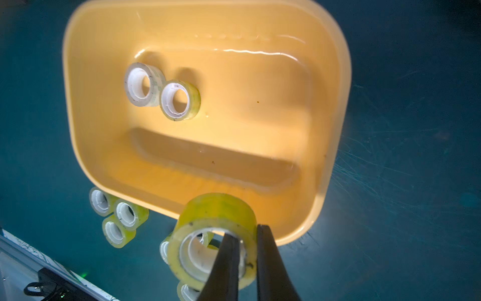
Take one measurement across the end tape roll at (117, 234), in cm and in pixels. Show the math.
True span ≈ 5.0 cm
Edge pixels: (102, 222), (128, 241)
Span in the image = √((128 - 102)² + (241 - 222)²) = 32 px
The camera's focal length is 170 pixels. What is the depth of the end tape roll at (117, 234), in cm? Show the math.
Depth = focal length · true span / span in the image = 170 · 5.0 / 32 = 26.6 cm
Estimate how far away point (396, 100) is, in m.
0.145
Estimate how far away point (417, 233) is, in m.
0.157
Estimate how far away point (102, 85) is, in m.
0.181
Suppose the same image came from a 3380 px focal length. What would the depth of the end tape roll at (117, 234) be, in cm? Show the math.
Depth = focal length · true span / span in the image = 3380 · 5.0 / 32 = 528.1 cm
